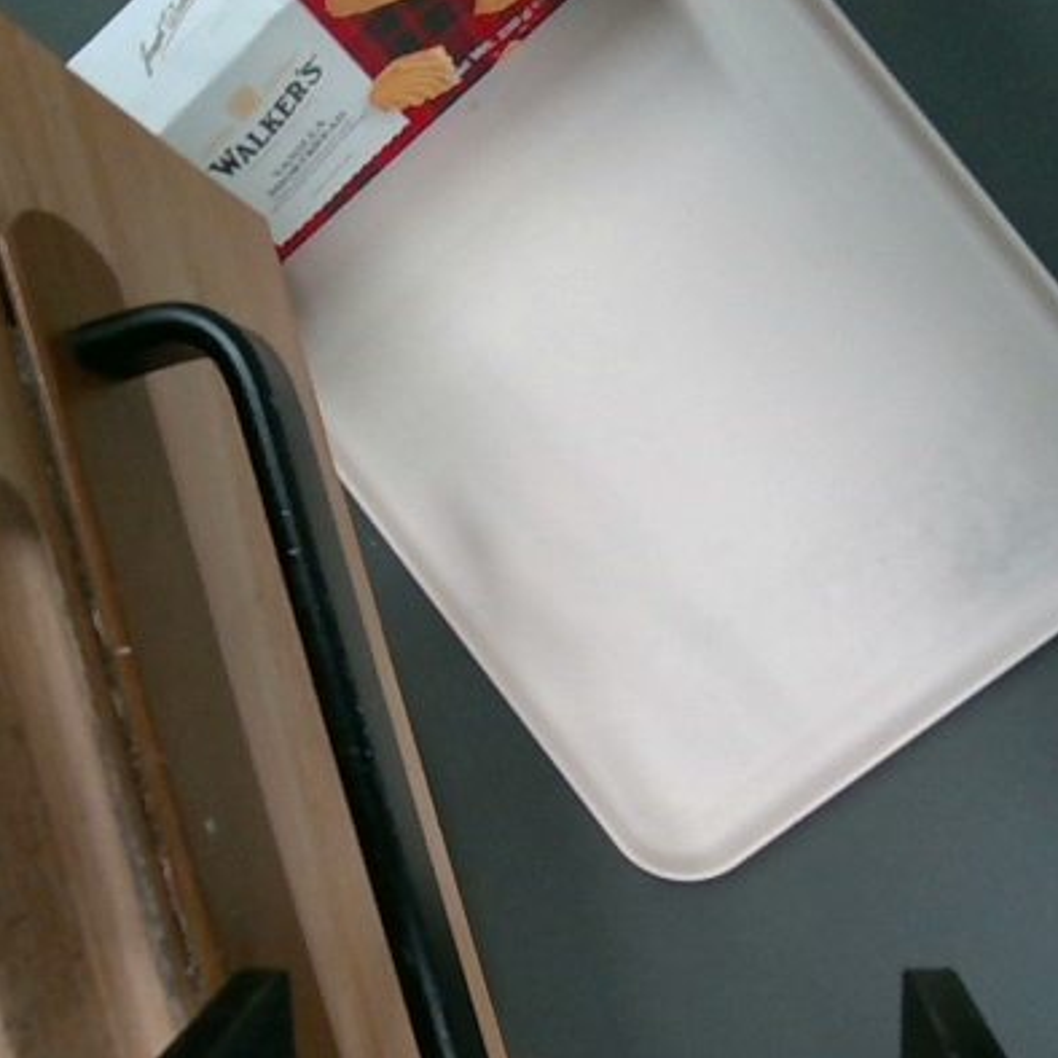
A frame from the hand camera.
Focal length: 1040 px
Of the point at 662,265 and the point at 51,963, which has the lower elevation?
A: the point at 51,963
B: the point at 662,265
B: the point at 662,265
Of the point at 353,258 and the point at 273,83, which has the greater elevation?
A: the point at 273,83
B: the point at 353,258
A: the point at 273,83
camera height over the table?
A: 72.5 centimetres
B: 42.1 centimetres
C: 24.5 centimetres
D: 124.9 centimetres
B: 42.1 centimetres
